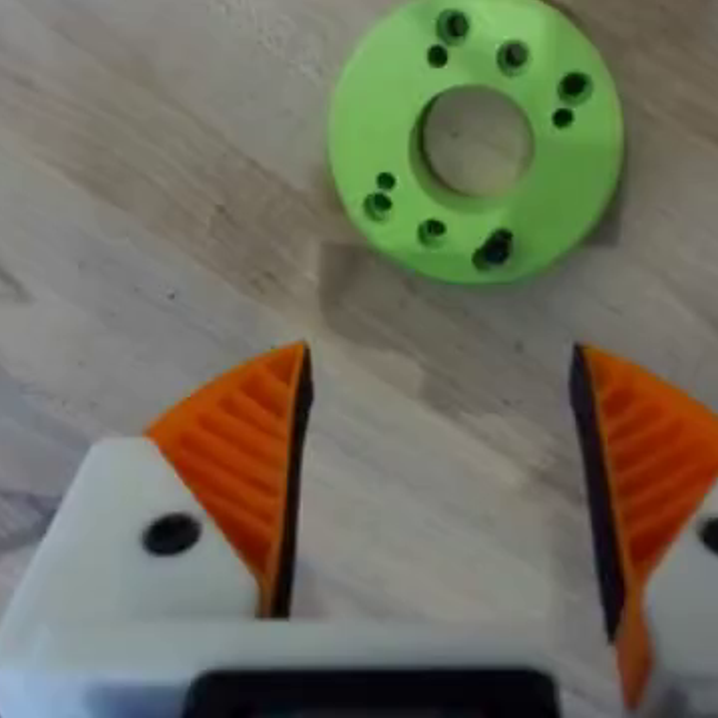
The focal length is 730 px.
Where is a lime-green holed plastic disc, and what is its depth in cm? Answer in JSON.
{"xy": [496, 43], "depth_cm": 20.7}
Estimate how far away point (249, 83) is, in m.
0.239
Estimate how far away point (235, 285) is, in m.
0.271
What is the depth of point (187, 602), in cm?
12.9
